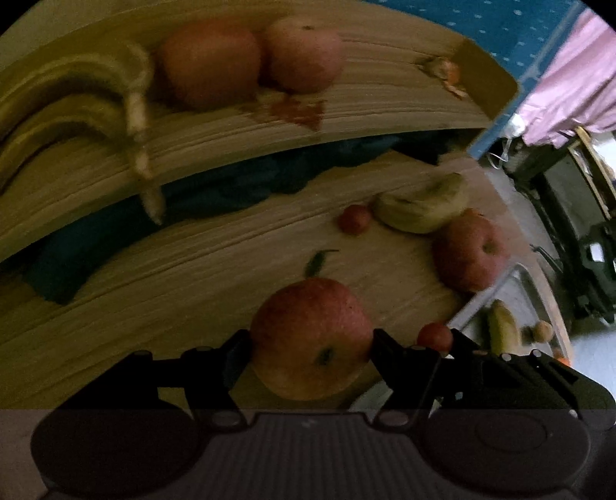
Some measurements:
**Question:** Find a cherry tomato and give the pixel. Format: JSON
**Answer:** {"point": [354, 219]}

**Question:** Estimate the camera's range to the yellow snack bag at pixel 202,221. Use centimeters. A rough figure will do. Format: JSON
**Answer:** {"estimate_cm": null}

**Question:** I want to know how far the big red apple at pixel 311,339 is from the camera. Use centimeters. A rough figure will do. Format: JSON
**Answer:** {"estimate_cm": 12}

